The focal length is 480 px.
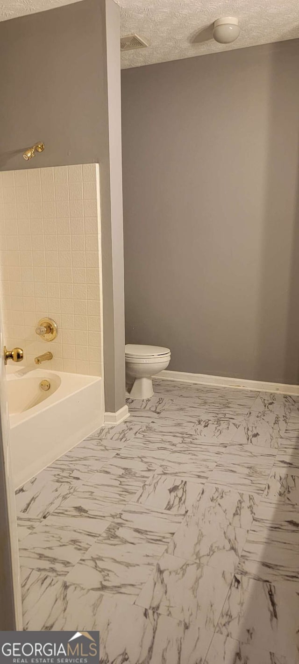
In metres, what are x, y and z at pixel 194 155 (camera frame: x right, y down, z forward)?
(0.33, -1.30, 3.53)

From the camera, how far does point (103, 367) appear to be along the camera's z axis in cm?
289

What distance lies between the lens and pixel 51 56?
2705 millimetres

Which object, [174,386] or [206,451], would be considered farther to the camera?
[174,386]

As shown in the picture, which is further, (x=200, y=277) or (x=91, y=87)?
(x=200, y=277)

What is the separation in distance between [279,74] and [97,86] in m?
1.34

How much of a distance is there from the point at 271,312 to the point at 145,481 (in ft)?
5.66

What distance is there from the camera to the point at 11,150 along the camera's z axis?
2912 millimetres

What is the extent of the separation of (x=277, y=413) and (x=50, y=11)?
8.95 feet

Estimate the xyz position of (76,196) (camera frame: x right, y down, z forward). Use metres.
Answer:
(-0.42, -0.78, 2.76)

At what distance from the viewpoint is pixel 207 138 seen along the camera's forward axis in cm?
346

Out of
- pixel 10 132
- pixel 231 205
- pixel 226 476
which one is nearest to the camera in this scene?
pixel 226 476

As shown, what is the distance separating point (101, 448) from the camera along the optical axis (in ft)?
8.50

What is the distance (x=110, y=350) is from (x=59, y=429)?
1.93ft

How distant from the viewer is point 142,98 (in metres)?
3.63

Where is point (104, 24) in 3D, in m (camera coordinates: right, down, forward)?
(-0.24, -1.63, 2.54)

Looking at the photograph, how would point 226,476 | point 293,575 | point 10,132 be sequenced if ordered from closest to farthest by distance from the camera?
point 293,575
point 226,476
point 10,132

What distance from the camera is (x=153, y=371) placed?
3.35m

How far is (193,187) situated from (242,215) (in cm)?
44

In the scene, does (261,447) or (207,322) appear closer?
(261,447)

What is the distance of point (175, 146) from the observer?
11.8ft

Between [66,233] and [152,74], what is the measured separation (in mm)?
1616

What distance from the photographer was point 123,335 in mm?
3020
